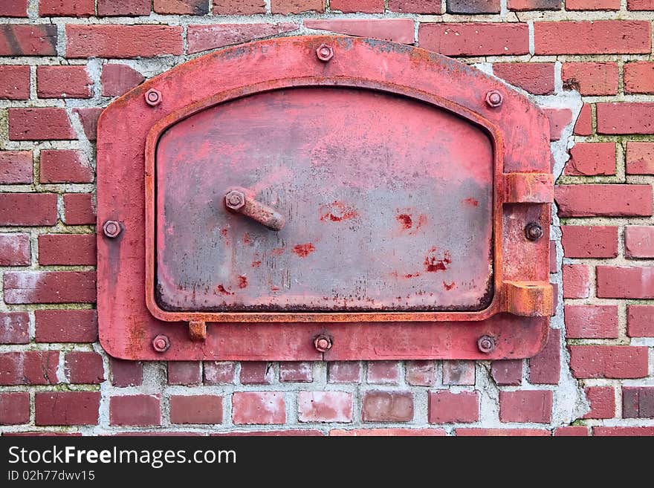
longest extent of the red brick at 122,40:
0.20 metres
